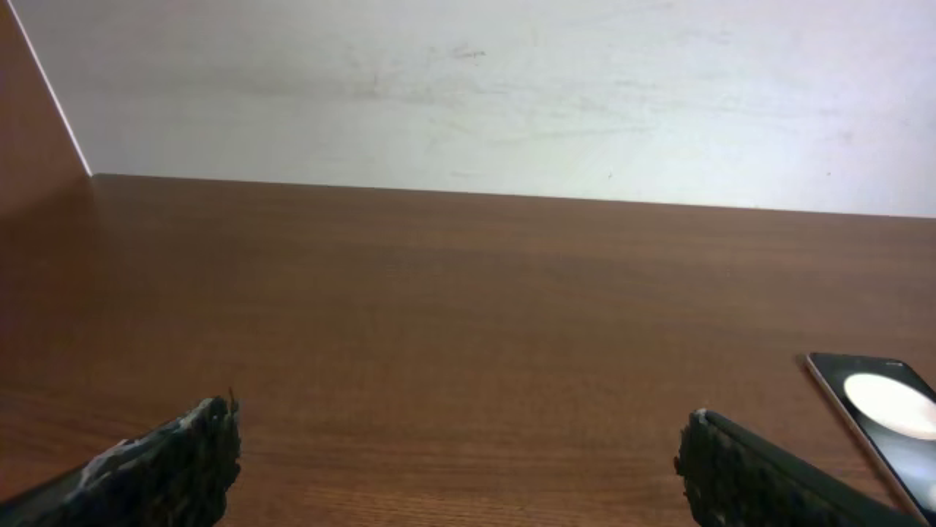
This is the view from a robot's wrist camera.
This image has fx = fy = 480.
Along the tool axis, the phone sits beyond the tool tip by 19.2 cm.
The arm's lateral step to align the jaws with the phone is 29.0 cm to the right.
